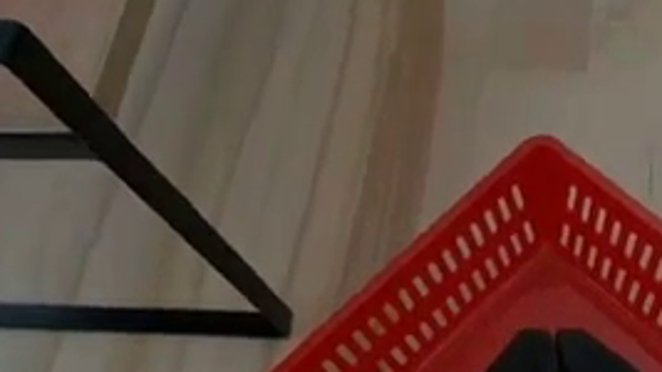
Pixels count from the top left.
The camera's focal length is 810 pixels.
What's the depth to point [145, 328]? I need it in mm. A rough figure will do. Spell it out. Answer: Three hundred fifty-one millimetres
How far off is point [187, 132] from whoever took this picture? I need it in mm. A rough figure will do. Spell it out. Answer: Four hundred millimetres
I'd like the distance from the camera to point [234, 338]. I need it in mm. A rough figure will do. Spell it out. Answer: Three hundred thirty-eight millimetres
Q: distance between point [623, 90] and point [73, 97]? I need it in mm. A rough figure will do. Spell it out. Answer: Two hundred thirty-six millimetres
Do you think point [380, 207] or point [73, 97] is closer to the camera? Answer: Point [73, 97]
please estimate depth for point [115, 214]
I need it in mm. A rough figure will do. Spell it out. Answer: Three hundred eighty-six millimetres
